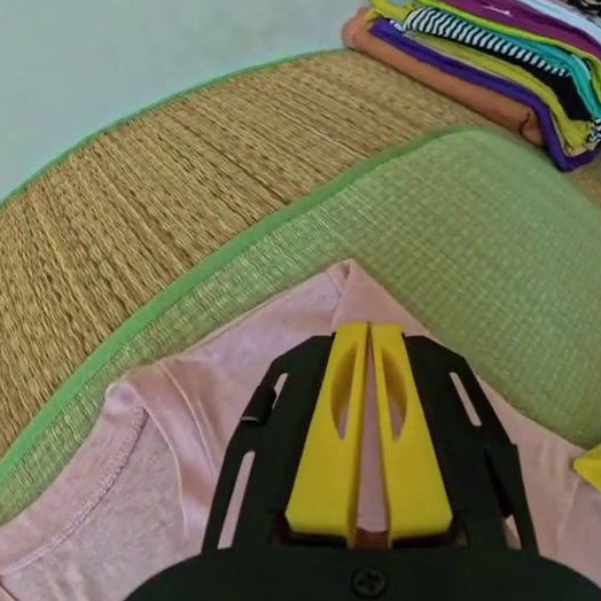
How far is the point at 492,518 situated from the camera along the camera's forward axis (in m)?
0.049

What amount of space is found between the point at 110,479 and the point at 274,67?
588mm

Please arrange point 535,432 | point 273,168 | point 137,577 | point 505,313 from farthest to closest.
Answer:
1. point 273,168
2. point 505,313
3. point 535,432
4. point 137,577

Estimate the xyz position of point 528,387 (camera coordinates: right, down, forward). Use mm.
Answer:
(187, 70, 216)

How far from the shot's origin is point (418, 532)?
52mm

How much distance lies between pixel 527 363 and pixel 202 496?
273 millimetres

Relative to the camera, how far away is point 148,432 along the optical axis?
0.653ft

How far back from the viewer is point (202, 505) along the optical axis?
17.6 centimetres

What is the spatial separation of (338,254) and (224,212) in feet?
0.378

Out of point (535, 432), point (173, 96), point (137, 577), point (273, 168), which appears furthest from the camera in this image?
point (173, 96)

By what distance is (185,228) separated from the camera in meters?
0.290

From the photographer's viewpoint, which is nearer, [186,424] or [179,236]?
[186,424]

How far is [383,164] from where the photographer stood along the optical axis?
34.0 cm

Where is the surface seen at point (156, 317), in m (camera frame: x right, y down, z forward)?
(-0.114, 0.011, 0.246)

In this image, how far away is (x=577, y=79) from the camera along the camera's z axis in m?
0.288

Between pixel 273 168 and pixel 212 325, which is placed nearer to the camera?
pixel 212 325

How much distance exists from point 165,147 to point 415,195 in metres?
0.291

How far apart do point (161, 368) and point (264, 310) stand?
0.277 feet

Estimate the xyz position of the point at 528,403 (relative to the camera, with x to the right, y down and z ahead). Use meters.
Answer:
(0.183, 0.081, 0.209)

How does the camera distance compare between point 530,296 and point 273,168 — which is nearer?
point 530,296

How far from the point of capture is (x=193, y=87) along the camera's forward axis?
0.433 m

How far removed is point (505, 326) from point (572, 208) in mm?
271

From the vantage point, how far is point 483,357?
230 millimetres
